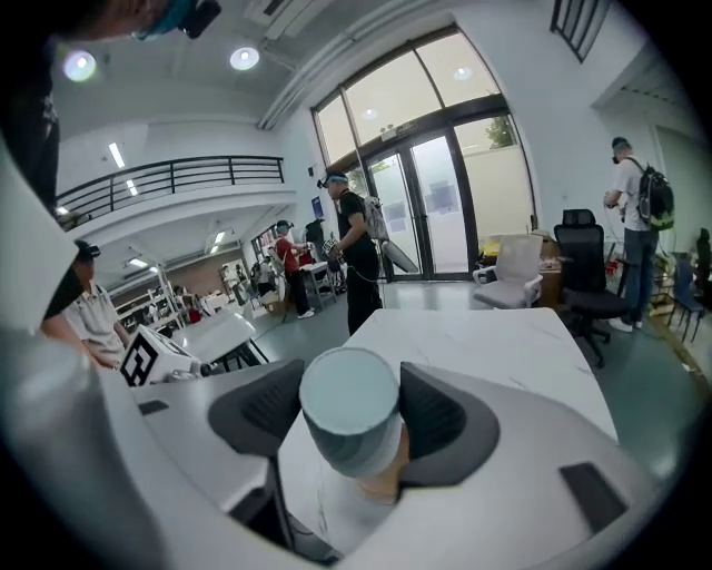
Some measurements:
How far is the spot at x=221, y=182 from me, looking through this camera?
Roughly 2791 mm from the viewpoint.
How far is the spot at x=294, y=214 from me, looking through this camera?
Roughly 4178 mm from the viewpoint.
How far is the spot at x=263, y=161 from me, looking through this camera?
Roughly 3418 mm from the viewpoint.
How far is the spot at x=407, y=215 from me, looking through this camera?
Roughly 2787 mm from the viewpoint.
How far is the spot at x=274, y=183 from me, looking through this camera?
Roughly 3493 mm from the viewpoint.
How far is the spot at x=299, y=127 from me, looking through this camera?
Roughly 3079 mm from the viewpoint.
